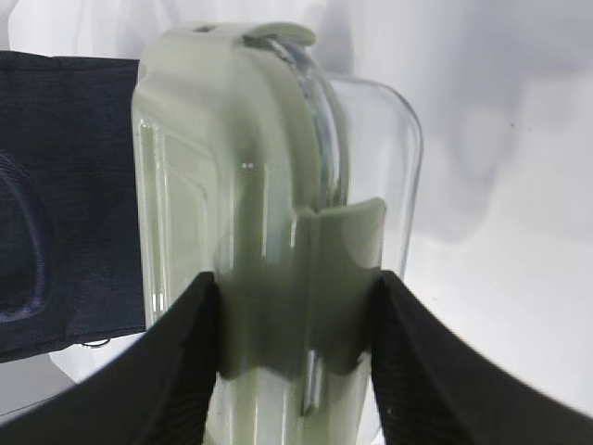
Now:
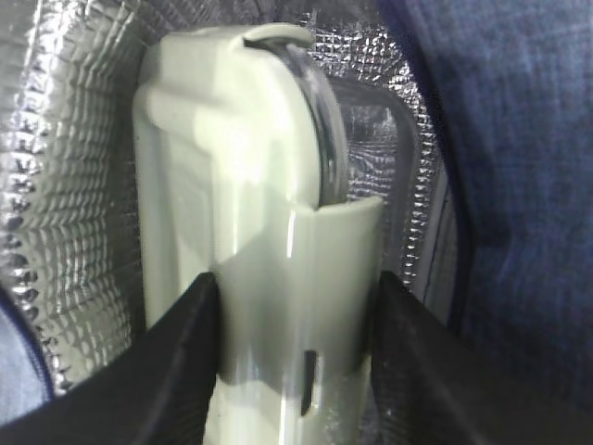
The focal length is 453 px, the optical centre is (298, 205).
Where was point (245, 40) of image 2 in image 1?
moved
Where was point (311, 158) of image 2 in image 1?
moved
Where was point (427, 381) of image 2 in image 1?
on the gripper
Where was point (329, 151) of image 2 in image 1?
moved
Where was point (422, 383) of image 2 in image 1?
on the gripper
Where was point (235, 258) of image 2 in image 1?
moved
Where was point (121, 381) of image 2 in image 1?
on the gripper
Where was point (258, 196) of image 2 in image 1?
moved
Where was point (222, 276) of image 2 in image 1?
moved
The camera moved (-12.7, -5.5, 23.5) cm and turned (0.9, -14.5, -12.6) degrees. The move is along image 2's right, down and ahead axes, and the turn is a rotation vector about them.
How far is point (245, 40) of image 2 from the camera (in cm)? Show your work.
In image 1: it moved, so can't triangulate
Depth by eye: about 9.8 cm
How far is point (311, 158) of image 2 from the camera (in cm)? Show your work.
In image 1: it moved, so can't triangulate
Depth by eye: about 8.6 cm
